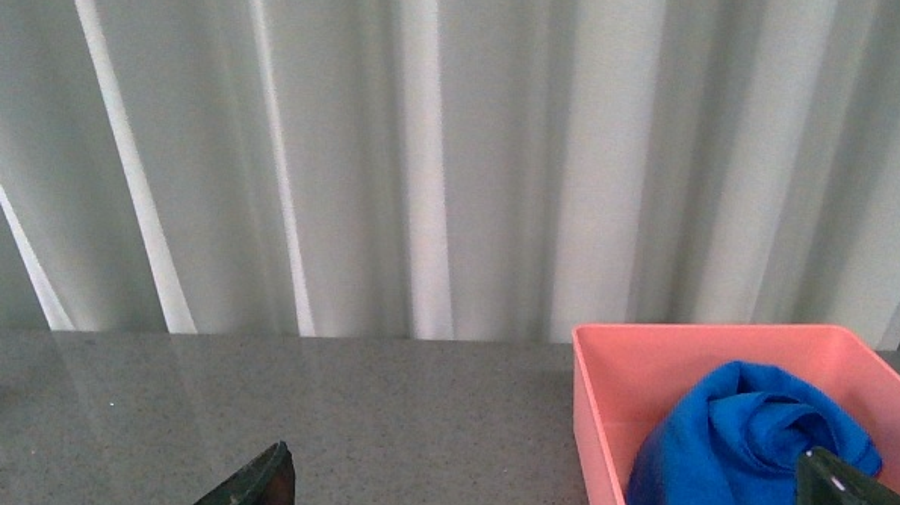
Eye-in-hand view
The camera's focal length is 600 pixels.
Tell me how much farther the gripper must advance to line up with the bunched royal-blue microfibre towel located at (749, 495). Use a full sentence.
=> The along-axis distance from the fingertips to the bunched royal-blue microfibre towel located at (749, 495) works out to 22.6 centimeters.
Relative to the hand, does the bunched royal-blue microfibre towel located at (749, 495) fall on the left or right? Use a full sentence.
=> For alignment with the bunched royal-blue microfibre towel located at (749, 495), the direction of travel is right.
